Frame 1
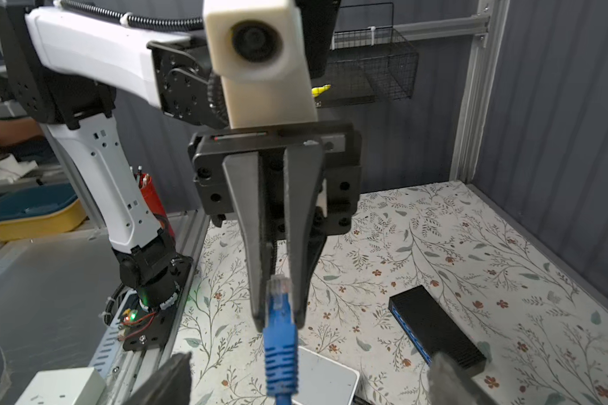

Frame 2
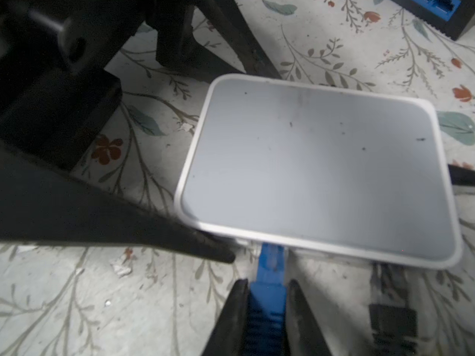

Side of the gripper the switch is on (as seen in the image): right
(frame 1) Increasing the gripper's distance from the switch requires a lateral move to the left.
